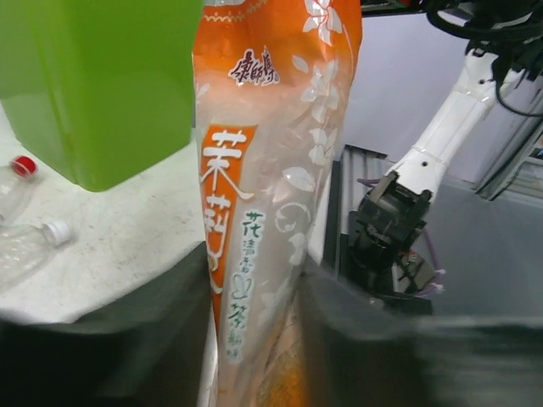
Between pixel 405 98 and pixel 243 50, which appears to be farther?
pixel 405 98

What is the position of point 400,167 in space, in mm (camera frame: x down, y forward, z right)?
(-46, 467, 162)

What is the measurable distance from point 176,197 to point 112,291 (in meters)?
0.192

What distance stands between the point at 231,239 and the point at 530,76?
1.623 ft

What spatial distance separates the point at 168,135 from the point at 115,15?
231mm

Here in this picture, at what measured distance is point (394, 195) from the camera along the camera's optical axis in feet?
1.515

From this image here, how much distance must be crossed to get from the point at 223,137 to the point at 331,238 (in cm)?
50.4

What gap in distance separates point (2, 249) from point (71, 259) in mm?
78

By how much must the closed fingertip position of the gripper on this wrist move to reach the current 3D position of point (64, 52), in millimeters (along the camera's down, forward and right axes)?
(-191, 264, -229)

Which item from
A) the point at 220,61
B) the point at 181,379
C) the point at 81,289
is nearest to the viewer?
the point at 181,379

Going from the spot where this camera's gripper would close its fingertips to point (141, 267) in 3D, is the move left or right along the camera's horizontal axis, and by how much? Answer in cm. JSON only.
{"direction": "left", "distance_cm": 16.7}

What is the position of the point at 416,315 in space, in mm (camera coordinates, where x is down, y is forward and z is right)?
(155, 505, 199)

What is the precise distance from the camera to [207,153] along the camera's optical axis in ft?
0.341

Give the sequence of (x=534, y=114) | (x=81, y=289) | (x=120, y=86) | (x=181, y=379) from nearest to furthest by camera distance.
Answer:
(x=181, y=379)
(x=81, y=289)
(x=120, y=86)
(x=534, y=114)

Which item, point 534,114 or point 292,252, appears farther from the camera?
point 534,114

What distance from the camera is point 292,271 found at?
0.107 m

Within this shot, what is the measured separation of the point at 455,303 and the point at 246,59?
0.547 meters

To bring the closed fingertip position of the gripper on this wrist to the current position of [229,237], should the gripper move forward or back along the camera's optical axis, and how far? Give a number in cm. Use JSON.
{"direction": "back", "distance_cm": 4.6}

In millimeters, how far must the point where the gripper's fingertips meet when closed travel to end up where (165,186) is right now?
494

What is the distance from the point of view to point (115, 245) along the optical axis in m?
0.506

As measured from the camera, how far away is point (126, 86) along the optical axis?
1.645ft

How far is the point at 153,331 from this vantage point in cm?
6.7

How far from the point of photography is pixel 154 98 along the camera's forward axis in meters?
0.562

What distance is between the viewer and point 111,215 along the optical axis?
0.544 meters

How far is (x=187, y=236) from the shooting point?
540 millimetres

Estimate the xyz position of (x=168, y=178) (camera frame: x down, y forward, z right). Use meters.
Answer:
(-0.043, 0.626, -0.176)

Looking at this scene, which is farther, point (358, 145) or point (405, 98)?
point (358, 145)
